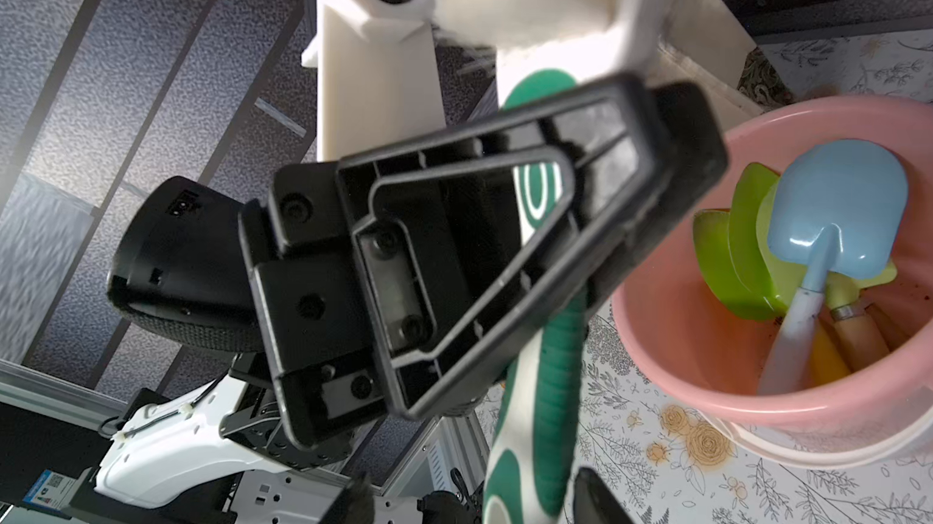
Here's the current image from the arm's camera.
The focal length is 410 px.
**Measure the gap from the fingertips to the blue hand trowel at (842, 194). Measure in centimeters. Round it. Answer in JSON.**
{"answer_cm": 33}

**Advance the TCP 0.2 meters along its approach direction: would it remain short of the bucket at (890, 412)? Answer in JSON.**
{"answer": false}

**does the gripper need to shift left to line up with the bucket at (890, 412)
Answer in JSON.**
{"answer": false}

